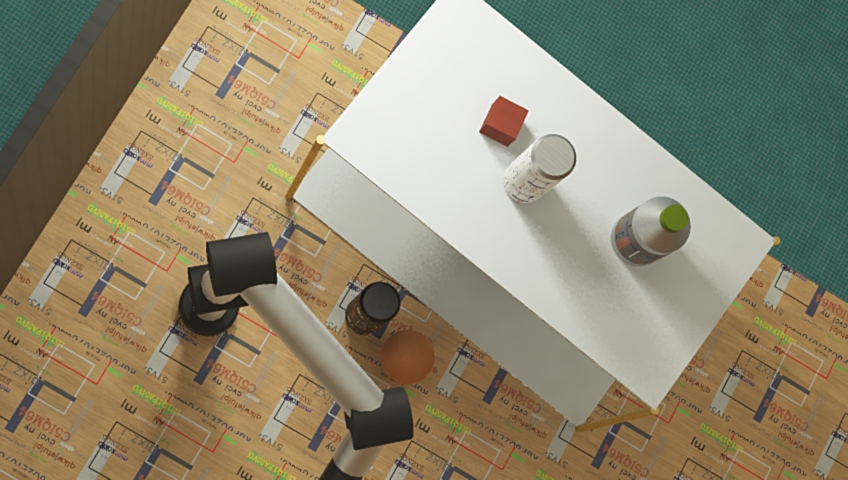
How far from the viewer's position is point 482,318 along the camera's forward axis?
222.9 cm

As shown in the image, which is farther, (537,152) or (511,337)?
(511,337)

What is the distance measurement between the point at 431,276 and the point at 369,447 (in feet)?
1.547

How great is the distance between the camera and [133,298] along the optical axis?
214.6cm

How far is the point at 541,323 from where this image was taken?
2244 millimetres

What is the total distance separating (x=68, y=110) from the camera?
1.790 metres

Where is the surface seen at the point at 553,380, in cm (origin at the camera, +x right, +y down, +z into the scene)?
(17.7, 19.2, 223.2)

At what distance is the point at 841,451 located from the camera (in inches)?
90.63

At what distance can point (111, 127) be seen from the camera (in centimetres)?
218.2

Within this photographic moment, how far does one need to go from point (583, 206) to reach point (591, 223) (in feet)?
0.074

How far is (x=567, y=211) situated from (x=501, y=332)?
326 millimetres

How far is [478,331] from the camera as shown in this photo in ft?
7.297

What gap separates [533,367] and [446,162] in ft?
1.364

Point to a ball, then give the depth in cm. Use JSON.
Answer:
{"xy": [407, 356], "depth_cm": 213.1}

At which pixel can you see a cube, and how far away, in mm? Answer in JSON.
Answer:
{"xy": [503, 121], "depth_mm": 1917}

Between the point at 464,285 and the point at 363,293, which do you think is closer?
the point at 363,293

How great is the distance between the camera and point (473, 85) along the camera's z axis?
1960mm

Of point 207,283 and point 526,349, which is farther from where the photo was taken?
point 526,349

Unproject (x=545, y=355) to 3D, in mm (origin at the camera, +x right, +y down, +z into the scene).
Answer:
(166, 158, 2237)
